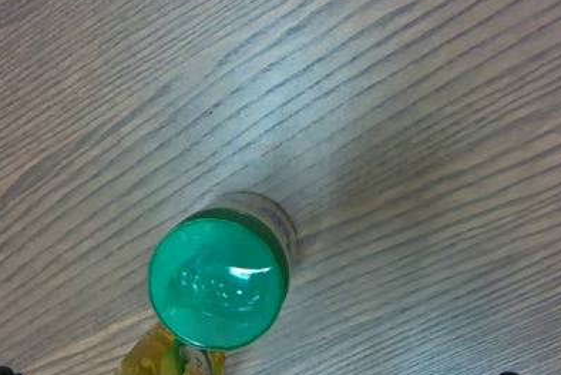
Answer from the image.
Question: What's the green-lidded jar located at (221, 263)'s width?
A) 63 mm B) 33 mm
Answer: A

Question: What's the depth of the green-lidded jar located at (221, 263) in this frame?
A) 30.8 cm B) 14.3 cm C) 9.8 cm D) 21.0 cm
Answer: D

